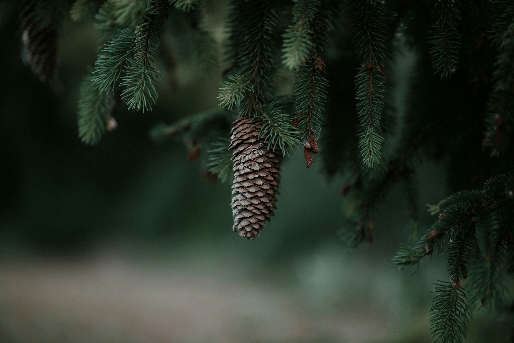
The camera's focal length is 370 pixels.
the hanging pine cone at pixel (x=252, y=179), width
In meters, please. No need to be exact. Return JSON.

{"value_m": 0.05}

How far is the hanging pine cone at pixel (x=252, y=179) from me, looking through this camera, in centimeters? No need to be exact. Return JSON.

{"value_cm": 38}

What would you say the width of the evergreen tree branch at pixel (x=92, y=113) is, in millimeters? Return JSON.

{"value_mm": 41}

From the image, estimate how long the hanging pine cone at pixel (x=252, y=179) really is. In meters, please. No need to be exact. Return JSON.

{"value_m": 0.12}

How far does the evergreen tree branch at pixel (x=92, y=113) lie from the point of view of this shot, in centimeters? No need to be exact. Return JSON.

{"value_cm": 46}

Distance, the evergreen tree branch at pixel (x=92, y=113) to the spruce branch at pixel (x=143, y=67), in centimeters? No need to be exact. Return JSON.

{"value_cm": 14}

